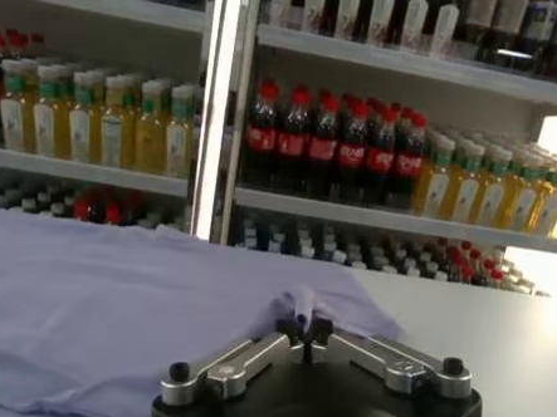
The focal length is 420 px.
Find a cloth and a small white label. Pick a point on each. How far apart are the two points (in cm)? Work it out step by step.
Cloth: pixel (45, 310), depth ≈ 29.8 cm
Small white label: pixel (9, 106), depth ≈ 90.5 cm
Gap in the image plane ≈ 55.8 cm
Depth gap = 90.5 − 29.8 = 60.7 cm
Distance = √(gap in the image plane² + depth gap²) = √(55.8² + 60.7²) = 82.5 cm
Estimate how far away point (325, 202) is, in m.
0.980
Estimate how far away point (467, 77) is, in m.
0.925
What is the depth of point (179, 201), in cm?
119.4
